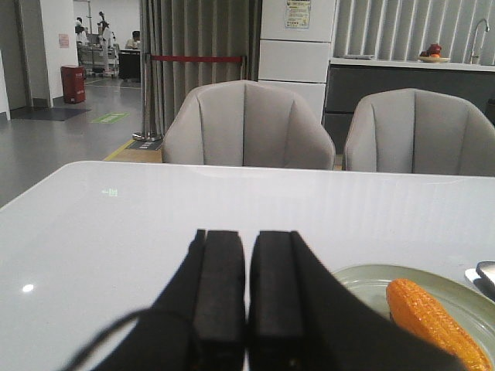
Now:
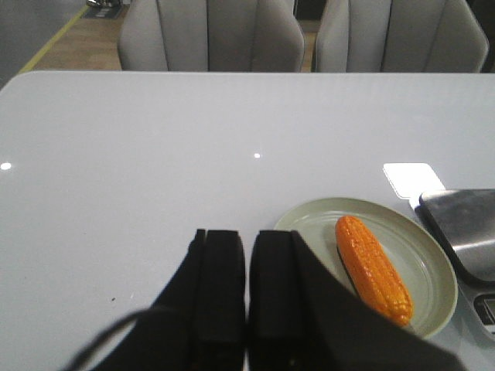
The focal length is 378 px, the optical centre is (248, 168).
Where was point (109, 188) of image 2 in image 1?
[142, 250]
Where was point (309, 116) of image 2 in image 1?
[345, 202]
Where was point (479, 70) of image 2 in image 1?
out of view
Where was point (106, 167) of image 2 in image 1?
[141, 233]
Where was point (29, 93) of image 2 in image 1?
[77, 176]
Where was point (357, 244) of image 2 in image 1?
[414, 303]
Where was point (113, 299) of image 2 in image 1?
hidden
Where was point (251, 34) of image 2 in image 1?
[284, 142]
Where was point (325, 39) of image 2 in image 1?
[354, 147]
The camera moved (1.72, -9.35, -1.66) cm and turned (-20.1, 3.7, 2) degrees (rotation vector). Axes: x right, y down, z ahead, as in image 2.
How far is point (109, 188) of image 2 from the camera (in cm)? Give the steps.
Same point in image 1: (142, 250)
Lens distortion: small
With the camera's turn undone = (142, 250) rotated by (20.1, -3.7, -2) degrees = (117, 120)
Disparity in y = 120 - 188 = -68 px
Pixels from centre = 120 - 168 = -48 px
Depth = (focal length · move down - pixels from centre · move ahead) / disparity = (378 · (-9.35) - (-48) · (-1.66)) / (-68) = (-3534.3 - 79.68) / (-68) = -3613.98 / (-68) = 53.1 cm
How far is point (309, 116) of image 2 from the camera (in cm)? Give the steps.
Same point in image 1: (345, 202)
Lens distortion: small
With the camera's turn undone = (345, 202) rotated by (20.1, -3.7, -2) degrees = (321, 64)
Disparity in y = 64 - 116 = -52 px
Pixels from centre = 64 - 168 = -104 px
Depth = (focal length · move down - pixels from centre · move ahead) / disparity = (378 · (-9.35) - (-104) · (-1.66)) / (-52) = (-3534.3 - 172.64) / (-52) = -3706.94 / (-52) = 71.3 cm
